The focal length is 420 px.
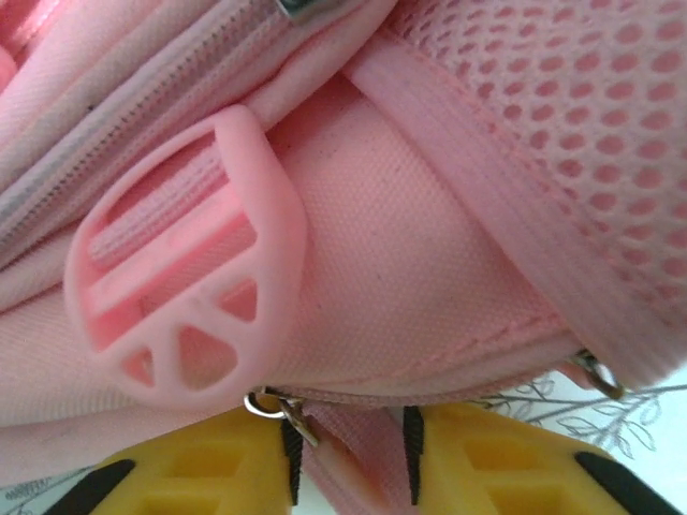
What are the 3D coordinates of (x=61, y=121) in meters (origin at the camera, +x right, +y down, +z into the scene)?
(-0.040, -0.019, 0.058)

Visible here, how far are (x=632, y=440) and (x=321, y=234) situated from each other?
0.082 meters

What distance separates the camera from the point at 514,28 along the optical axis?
0.168ft

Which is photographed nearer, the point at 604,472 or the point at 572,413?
the point at 604,472

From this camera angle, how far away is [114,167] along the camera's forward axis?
0.201 ft

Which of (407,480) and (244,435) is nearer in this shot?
(244,435)

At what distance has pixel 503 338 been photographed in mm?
53

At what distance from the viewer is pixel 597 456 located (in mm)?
62

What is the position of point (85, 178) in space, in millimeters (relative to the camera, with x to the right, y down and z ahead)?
(-39, -12, 61)

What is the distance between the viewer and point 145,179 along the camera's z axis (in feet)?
0.197

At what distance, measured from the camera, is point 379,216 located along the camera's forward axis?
0.054 metres

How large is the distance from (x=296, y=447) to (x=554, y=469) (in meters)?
0.049

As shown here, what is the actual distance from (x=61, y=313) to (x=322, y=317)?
0.044 m

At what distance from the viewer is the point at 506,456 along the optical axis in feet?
0.230

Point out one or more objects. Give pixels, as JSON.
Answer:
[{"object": "buckle", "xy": [188, 284]}]

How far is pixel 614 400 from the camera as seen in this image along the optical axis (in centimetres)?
8.8

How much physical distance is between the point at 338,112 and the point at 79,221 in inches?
1.75
